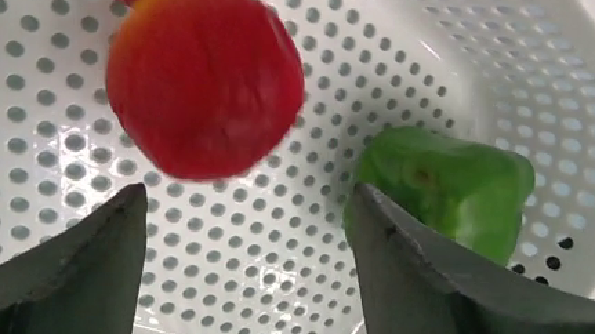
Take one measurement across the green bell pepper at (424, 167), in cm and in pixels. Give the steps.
Physical size ≈ 7.2 cm
Edges: (371, 141), (522, 216)
Size in pixels = √((522 − 371)² + (216 − 141)²) = 169 px
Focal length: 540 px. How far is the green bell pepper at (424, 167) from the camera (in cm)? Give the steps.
Distance from the camera = focal length × physical size / size in pixels = 540 × 7.2 / 169 = 23.0 cm
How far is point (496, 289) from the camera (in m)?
0.078
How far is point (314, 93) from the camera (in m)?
0.246
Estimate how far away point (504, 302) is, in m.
0.071
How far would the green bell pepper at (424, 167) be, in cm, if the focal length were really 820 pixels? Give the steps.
Distance from the camera = focal length × physical size / size in pixels = 820 × 7.2 / 169 = 34.9 cm
